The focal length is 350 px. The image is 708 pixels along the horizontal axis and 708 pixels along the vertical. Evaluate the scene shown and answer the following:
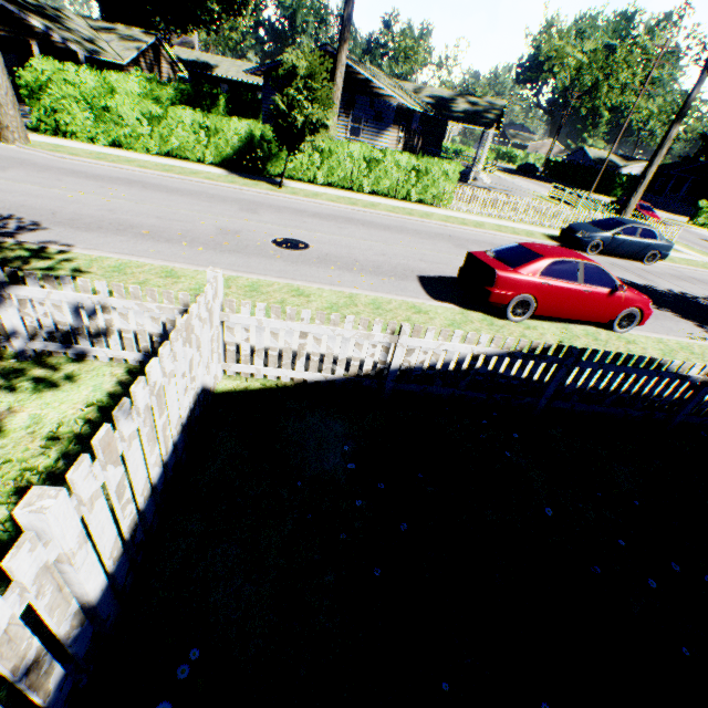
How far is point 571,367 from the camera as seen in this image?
5.34 m

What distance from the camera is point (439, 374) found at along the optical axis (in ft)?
17.4

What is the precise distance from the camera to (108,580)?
8.61 feet

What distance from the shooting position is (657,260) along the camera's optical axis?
16844 mm

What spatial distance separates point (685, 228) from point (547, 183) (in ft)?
75.0

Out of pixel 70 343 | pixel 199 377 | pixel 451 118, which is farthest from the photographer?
pixel 451 118

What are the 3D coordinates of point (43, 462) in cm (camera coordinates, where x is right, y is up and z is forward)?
(-321, -113, 366)

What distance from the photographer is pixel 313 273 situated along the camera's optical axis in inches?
354

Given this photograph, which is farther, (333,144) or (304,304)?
(333,144)

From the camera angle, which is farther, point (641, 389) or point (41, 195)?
point (41, 195)

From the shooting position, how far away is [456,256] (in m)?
12.5

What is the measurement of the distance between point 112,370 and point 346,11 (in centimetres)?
2368

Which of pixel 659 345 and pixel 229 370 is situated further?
pixel 659 345

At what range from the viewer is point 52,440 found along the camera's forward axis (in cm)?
387

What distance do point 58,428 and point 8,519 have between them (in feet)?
3.56

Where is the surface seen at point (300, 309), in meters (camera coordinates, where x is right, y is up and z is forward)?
(-1.08, 0.90, 7.11)

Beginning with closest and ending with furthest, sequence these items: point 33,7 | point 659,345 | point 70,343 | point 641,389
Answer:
point 70,343 < point 641,389 < point 659,345 < point 33,7

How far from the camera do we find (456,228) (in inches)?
642

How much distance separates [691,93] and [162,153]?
28.6 m

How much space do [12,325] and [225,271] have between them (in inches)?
158

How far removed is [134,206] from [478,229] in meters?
13.7

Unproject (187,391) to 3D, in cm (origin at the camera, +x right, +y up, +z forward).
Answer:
(-173, -38, 367)

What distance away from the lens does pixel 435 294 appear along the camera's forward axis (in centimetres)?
928
